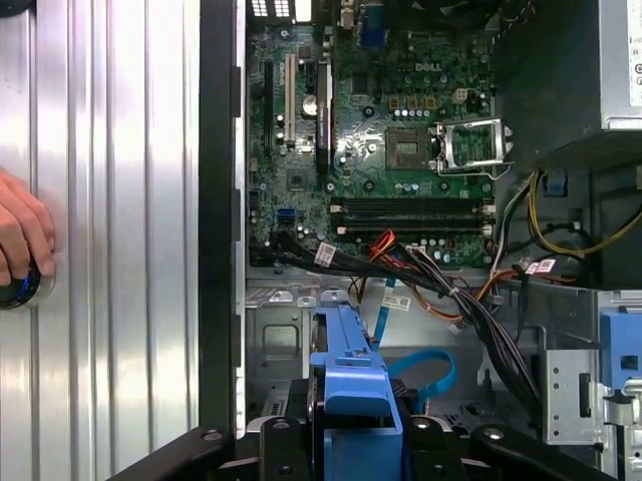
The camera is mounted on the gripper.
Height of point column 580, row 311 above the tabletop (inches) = 5.5
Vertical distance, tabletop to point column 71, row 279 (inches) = 0.0
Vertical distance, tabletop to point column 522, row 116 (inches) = 2.2
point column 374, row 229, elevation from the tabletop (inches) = 1.2
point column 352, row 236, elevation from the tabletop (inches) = 0.8
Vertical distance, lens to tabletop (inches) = 16.1
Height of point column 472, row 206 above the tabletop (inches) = 0.8
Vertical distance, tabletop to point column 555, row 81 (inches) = 4.1
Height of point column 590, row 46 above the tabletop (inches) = 5.6
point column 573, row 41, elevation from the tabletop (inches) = 4.9
